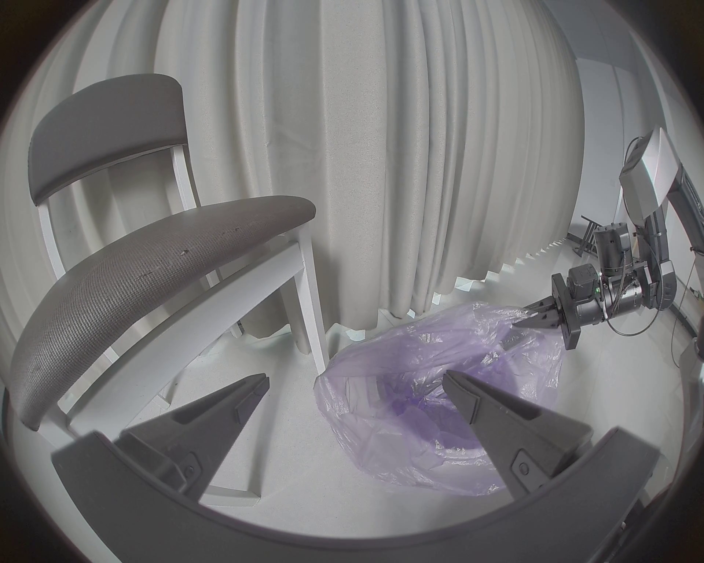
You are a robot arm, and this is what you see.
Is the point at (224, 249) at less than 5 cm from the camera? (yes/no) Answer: No.
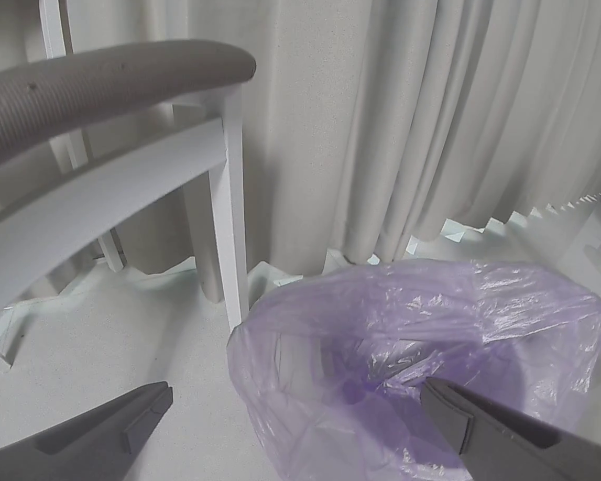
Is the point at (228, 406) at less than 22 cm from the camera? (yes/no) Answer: No.
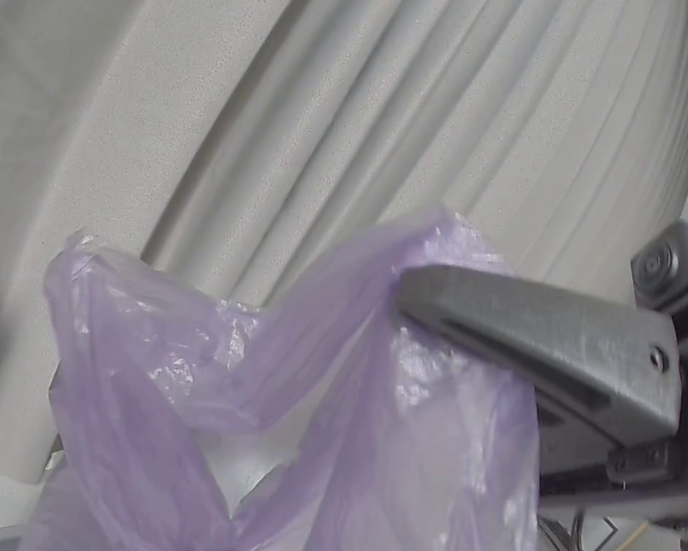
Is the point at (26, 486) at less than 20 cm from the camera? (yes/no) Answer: No.
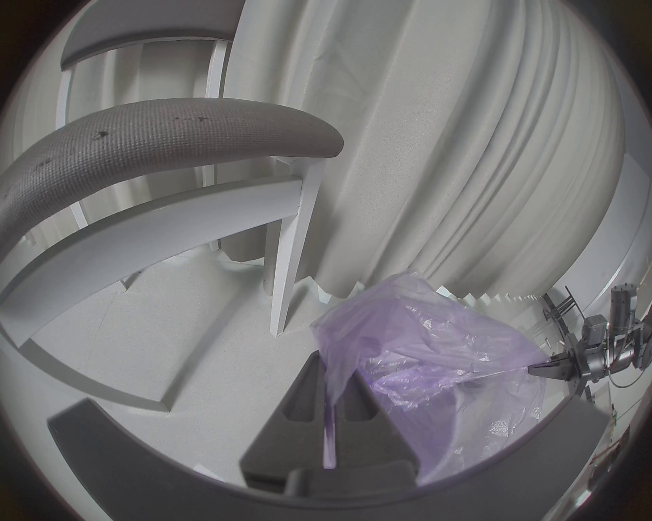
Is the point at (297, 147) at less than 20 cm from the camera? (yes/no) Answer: Yes.
